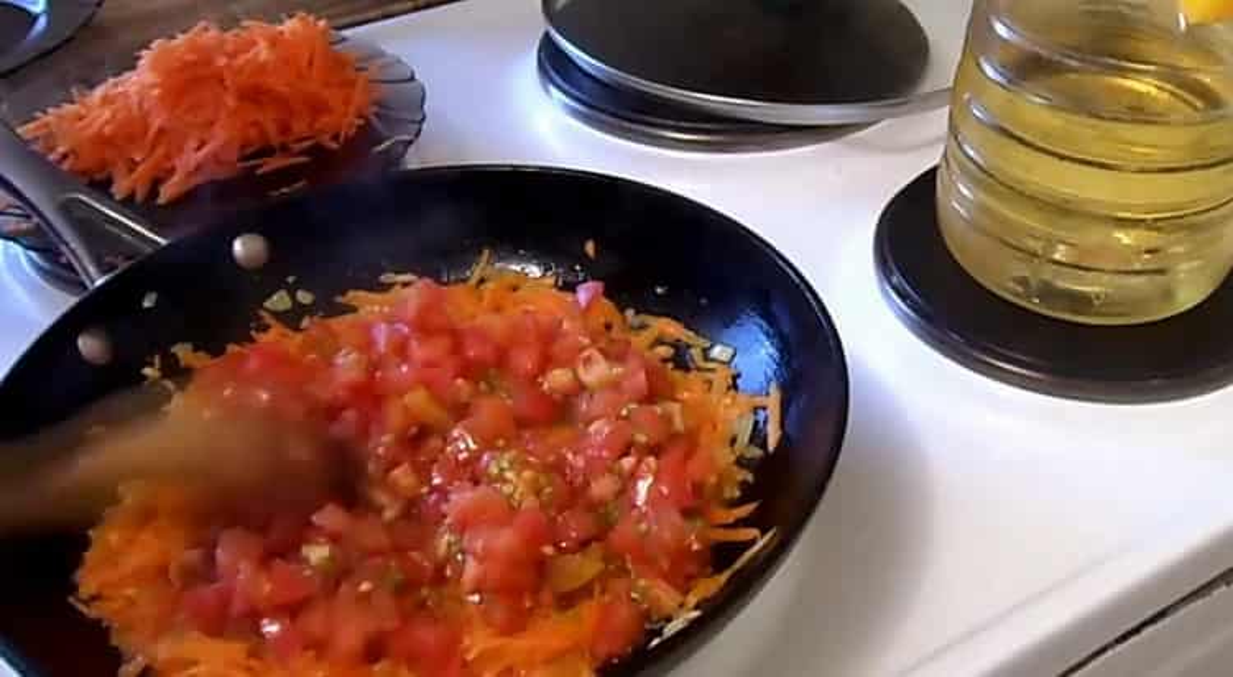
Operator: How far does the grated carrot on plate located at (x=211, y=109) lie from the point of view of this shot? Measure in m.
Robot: Roughly 1.128 meters.
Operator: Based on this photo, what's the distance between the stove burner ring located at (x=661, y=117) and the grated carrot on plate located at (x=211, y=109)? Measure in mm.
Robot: 228 millimeters
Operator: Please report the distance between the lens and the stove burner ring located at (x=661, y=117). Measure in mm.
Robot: The depth is 1207 millimeters.
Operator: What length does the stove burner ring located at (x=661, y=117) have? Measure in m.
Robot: Roughly 0.166 meters.
